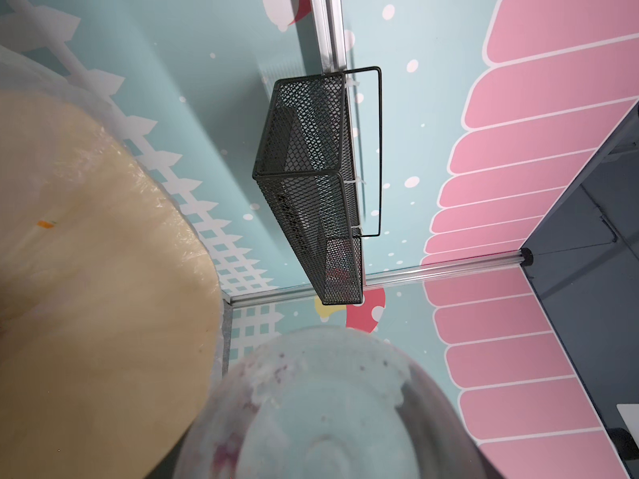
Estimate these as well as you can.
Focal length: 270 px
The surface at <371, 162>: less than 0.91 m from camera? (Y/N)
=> Y
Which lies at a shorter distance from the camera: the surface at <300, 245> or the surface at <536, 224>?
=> surface at <300, 245>
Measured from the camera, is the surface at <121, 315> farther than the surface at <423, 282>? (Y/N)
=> N
